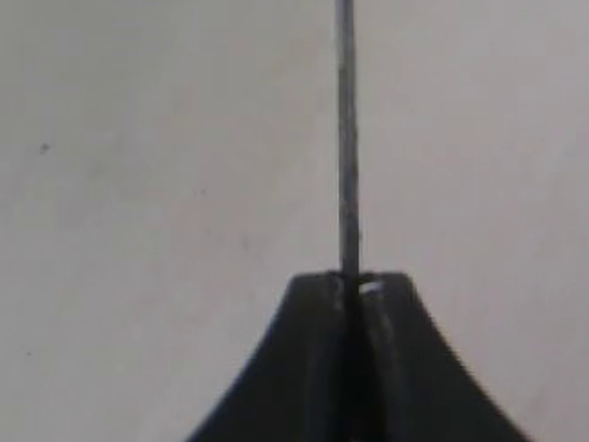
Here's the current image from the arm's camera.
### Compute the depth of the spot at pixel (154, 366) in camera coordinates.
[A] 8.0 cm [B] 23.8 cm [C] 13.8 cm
B

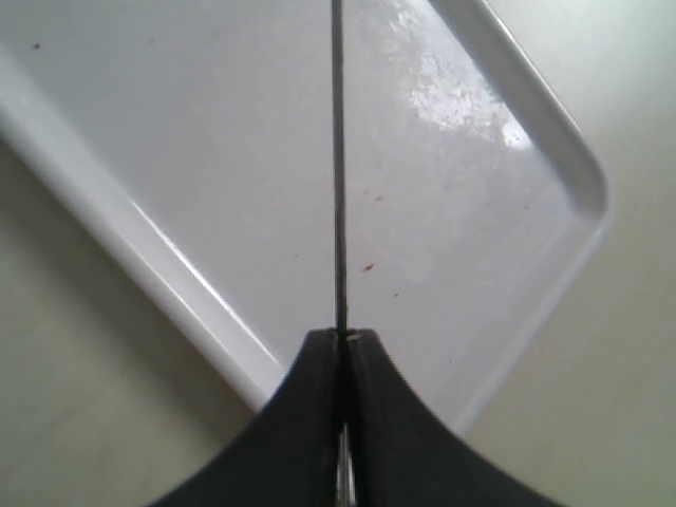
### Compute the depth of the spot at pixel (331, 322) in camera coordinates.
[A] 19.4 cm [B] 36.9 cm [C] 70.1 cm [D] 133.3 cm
A

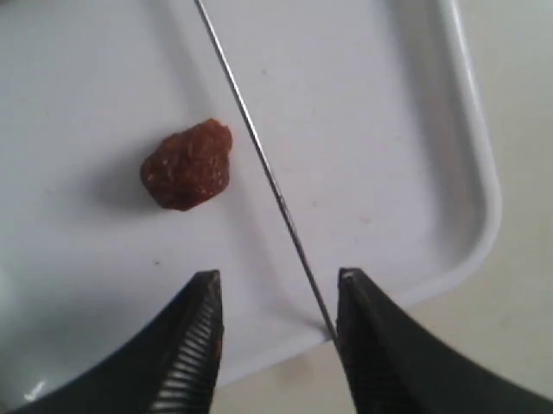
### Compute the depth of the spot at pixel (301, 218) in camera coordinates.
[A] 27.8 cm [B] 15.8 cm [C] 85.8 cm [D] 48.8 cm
B

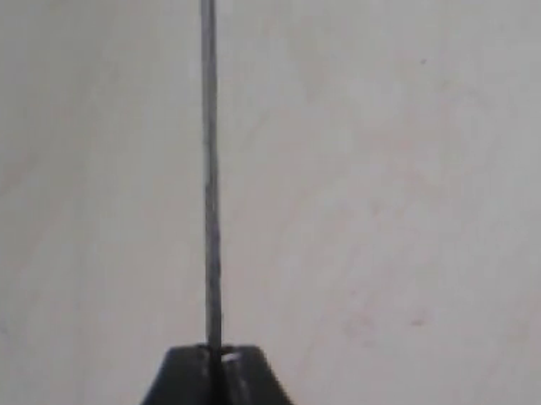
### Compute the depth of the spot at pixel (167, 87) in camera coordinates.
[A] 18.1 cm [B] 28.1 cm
A

